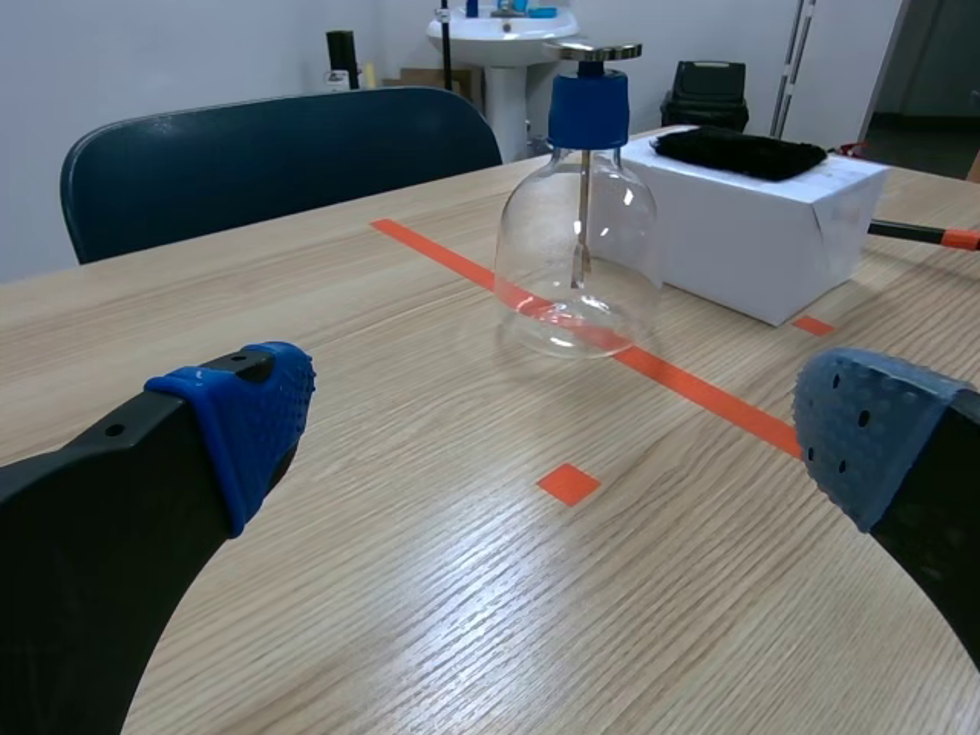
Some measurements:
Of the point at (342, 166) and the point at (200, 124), the point at (342, 166) is lower.
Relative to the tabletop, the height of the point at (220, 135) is 5.7 centimetres.
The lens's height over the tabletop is 18.3 centimetres.
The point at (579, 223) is 7.9 centimetres above the tabletop.
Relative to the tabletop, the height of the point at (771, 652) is 0.0 centimetres.
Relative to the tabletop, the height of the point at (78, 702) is 11.7 centimetres.
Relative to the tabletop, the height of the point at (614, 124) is 12.1 centimetres.
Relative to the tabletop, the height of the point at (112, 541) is 12.8 centimetres.
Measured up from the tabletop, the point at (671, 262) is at 1.7 centimetres.
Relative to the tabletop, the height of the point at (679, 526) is 0.0 centimetres.
